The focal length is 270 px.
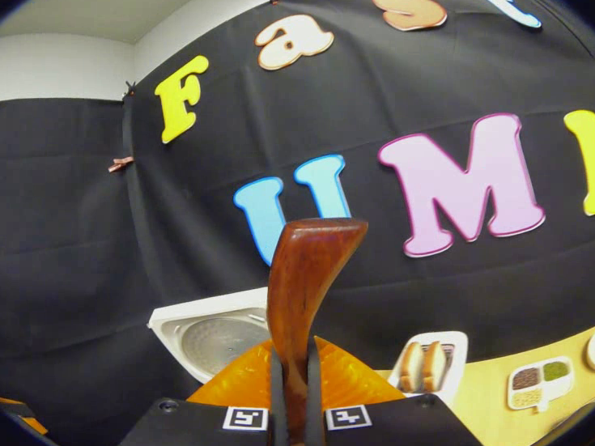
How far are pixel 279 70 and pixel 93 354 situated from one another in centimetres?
133.6

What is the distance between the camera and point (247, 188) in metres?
0.715

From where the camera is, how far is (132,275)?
79.5cm

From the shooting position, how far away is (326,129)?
0.603 metres

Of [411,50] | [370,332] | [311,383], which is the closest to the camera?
[311,383]

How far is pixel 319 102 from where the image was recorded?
0.597 m

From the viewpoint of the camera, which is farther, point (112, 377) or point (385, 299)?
point (112, 377)

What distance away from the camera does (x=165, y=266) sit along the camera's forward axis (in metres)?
0.780

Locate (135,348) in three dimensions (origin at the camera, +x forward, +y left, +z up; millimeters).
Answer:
(785, 649, -577)

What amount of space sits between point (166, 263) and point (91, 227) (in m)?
0.380

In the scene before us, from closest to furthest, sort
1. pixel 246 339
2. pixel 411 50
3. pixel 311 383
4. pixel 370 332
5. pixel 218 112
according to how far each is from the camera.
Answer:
pixel 311 383 < pixel 246 339 < pixel 411 50 < pixel 370 332 < pixel 218 112

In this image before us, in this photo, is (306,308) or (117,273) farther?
(117,273)

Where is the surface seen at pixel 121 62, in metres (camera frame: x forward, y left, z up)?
(0.867, 0.920, 0.957)

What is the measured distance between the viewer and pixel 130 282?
2.608 ft

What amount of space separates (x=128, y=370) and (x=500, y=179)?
145.0cm

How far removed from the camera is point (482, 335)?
0.491 metres

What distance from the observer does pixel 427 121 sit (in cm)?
49.4

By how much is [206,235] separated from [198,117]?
17.32 inches

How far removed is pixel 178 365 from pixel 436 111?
3.988 feet

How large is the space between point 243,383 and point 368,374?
0.051 meters

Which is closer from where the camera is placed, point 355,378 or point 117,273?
point 355,378

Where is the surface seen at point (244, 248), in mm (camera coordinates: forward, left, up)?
(738, 153, -85)

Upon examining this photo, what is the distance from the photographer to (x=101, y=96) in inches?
32.07
